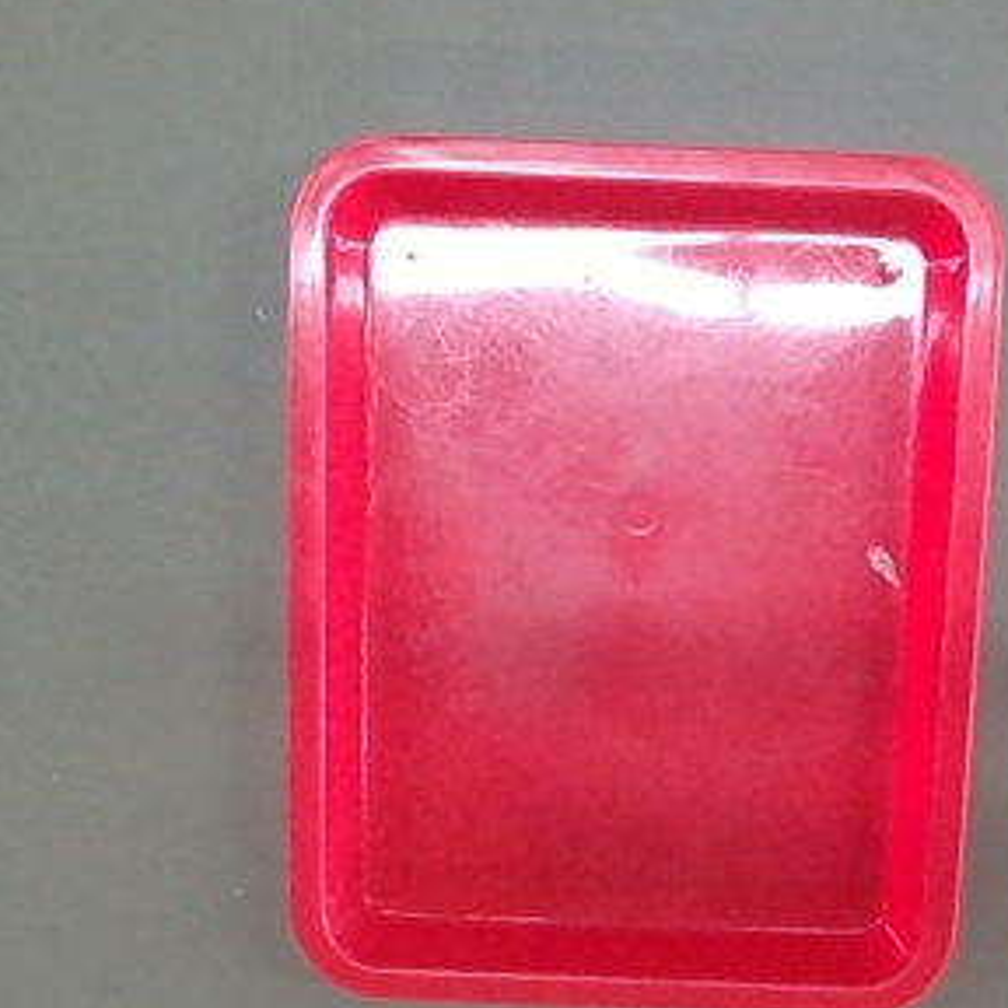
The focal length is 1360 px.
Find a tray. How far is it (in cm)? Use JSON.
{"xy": [334, 600], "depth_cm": 52.7}
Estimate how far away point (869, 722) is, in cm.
55.4
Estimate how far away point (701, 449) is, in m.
0.539
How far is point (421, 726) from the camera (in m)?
0.555
